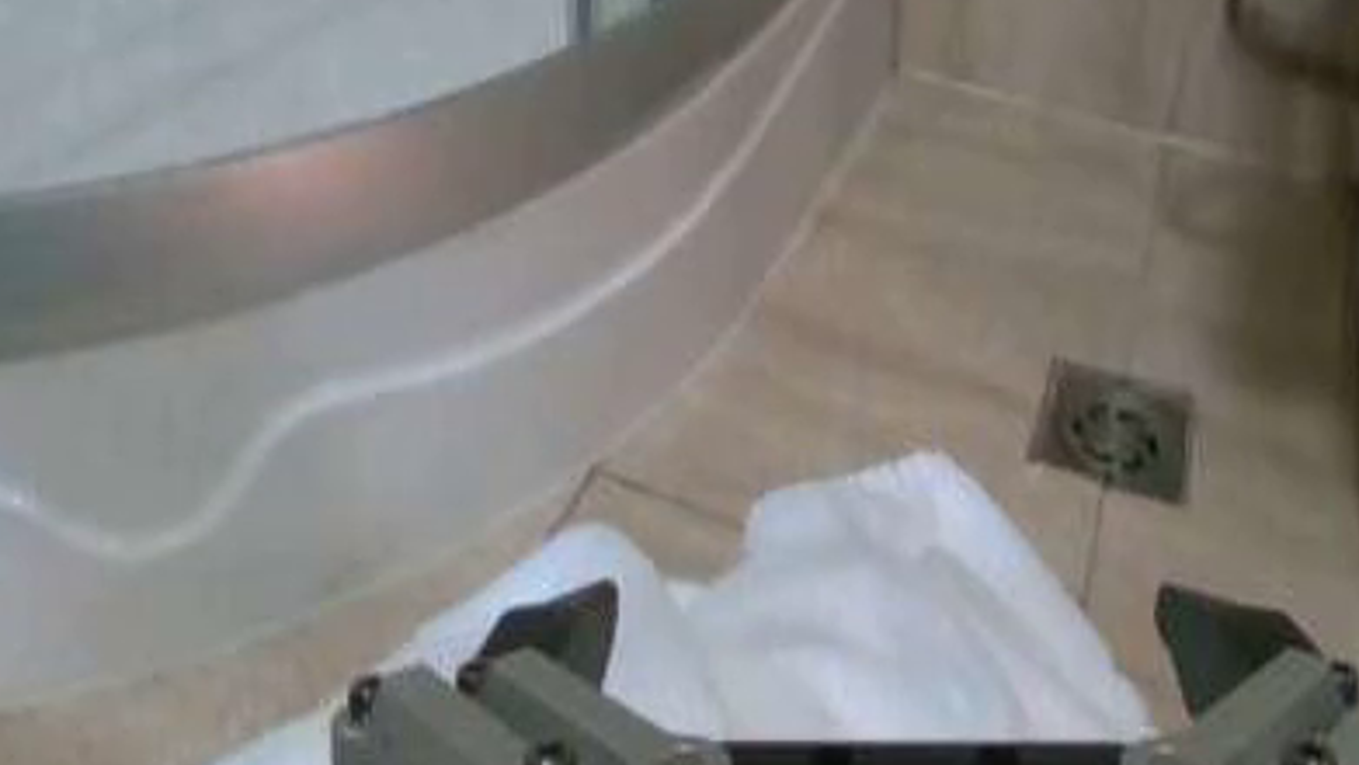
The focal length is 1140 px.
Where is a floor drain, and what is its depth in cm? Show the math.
Pixel: (1117, 432)
Opposite edges: (1039, 411), (1187, 450)
Span in the image = √((1187 - 1039)² + (450 - 411)²) = 153 px
True span ≈ 9.4 cm
Depth = focal length · true span / span in the image = 1140 · 9.4 / 153 = 70.0 cm
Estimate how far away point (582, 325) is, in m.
0.641
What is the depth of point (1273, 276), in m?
0.872
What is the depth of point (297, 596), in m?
0.553
